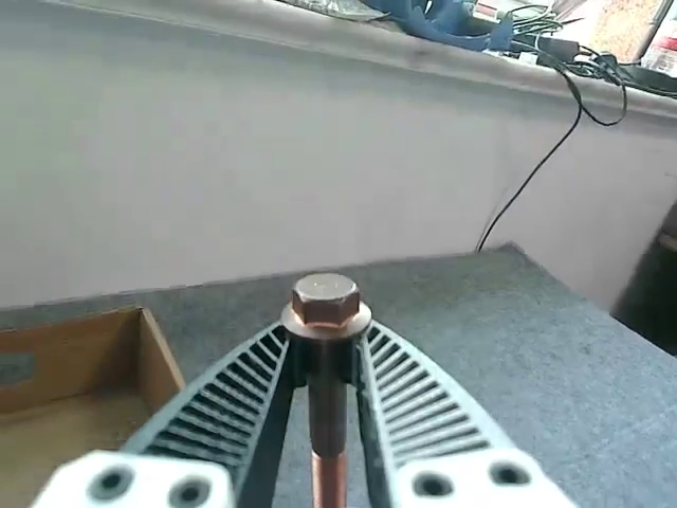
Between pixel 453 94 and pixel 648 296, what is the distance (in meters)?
0.92

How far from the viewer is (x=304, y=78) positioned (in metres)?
0.42

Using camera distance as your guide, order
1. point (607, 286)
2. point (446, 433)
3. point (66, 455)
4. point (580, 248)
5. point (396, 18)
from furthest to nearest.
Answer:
point (607, 286) > point (580, 248) > point (396, 18) > point (66, 455) > point (446, 433)

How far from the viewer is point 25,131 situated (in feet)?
1.09

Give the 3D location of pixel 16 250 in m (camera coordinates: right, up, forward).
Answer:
(-0.249, 0.002, 0.371)

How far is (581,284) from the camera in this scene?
93.6 cm

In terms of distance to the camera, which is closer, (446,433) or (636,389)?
(446,433)

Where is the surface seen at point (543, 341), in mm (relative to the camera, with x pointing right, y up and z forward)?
(225, -97, 527)

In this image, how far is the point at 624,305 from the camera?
1111mm

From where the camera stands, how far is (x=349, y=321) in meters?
0.12

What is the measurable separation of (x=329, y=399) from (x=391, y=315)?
1.289 ft

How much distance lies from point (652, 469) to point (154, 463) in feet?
1.46

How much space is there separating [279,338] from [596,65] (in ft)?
2.29

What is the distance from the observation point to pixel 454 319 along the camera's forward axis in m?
0.53

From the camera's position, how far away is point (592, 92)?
2.025 feet

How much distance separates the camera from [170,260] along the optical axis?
0.45 m

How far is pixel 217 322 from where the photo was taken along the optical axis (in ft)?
1.42

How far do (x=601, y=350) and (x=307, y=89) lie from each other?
423 mm

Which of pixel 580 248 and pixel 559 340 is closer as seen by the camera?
pixel 559 340

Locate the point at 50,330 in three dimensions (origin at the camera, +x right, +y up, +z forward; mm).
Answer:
(-177, -48, 294)

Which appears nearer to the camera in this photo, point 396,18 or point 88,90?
point 88,90

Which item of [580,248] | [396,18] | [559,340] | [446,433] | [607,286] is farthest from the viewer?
[607,286]

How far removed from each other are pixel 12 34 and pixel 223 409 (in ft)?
1.07
